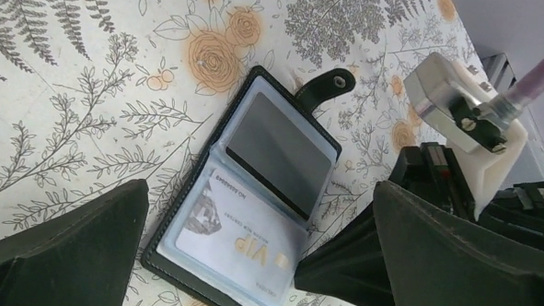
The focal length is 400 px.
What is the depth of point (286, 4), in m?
0.324
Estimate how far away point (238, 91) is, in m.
0.276
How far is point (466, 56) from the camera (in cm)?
51.1
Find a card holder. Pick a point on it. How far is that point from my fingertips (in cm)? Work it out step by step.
Where the fingertips would meet: at (261, 187), depth: about 14.9 cm
Card holder: at (239, 165), depth: about 25.7 cm
Ahead = object depth - fingertip depth = 25.7 - 14.9 = 10.8 cm
Right of the fingertips: about -1.6 cm
Down from the fingertips: about -0.1 cm
Straight-line distance = sqrt(ahead^2 + right^2 + down^2) = sqrt(10.8^2 + (-1.6)^2 + (-0.1)^2) = 10.9 cm
